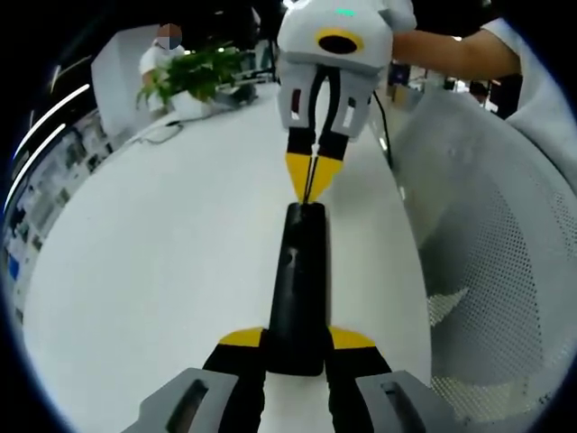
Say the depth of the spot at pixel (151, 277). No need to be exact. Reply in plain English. Around 6 in.
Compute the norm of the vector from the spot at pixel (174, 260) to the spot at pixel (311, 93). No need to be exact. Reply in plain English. Roughly 8 in in a straight line.
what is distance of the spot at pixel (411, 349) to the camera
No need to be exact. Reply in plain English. Maybe 4 in.
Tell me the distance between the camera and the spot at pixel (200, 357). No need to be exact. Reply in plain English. I'd say 4 in.
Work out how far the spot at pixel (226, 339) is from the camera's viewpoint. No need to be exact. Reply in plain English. 3 in or so.
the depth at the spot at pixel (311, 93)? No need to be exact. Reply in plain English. Around 5 in.
